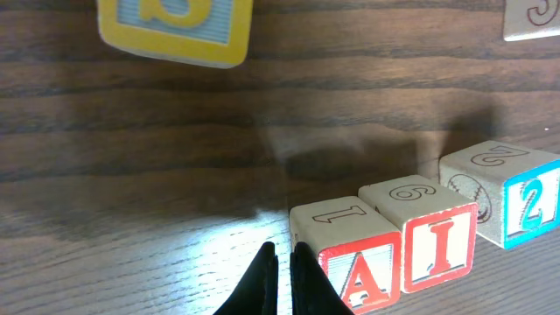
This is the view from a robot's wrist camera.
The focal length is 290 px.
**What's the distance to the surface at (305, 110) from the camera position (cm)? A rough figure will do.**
10 centimeters

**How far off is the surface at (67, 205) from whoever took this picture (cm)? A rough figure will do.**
9 centimeters

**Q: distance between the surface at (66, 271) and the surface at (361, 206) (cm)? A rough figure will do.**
11 centimeters

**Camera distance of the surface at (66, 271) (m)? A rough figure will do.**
0.10 meters

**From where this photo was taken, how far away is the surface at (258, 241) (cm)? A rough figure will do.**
11 centimeters

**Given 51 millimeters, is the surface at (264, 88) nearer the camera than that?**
no

